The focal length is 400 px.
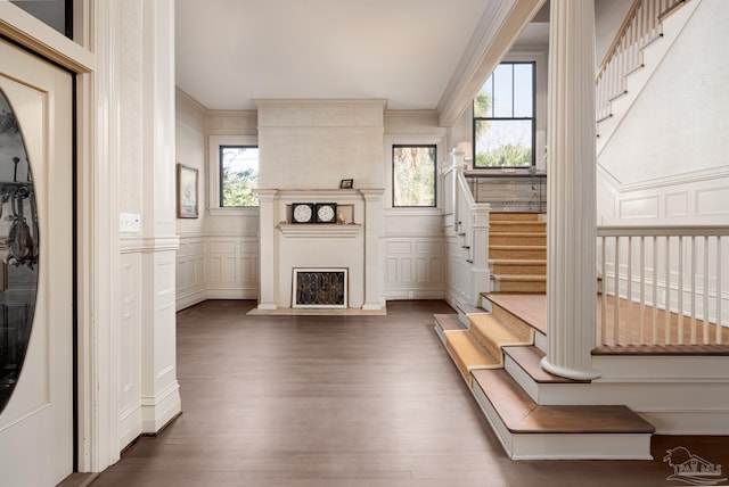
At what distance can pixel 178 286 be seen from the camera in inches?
239

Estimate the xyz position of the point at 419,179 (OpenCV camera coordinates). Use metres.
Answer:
(0.97, -1.13, 7.00)

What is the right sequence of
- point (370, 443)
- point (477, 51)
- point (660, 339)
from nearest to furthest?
1. point (370, 443)
2. point (660, 339)
3. point (477, 51)

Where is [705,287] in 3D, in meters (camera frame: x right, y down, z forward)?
(1.94, 0.25, 2.28)

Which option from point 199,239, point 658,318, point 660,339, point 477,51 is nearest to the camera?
point 660,339

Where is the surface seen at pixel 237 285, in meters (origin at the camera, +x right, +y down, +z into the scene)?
(-2.23, 0.73, 7.02)

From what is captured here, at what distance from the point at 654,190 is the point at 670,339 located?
1.77 m

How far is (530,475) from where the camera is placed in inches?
76.9

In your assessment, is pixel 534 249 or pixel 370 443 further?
pixel 534 249

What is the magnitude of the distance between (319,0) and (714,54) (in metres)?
3.22

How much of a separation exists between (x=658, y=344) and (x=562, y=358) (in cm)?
68

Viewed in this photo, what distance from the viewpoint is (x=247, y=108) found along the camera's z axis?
6.86 metres

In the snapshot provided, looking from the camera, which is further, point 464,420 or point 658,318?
point 658,318

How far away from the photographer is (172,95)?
8.49ft

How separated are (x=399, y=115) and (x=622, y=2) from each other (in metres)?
3.37

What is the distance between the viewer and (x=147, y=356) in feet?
7.78

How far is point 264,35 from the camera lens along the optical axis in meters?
4.37

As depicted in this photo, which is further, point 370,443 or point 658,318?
point 658,318

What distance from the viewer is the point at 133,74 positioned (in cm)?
228

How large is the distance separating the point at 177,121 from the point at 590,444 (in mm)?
6195

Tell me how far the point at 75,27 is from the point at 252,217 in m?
5.12

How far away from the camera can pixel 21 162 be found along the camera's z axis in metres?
1.68

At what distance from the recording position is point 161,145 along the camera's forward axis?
2.44m
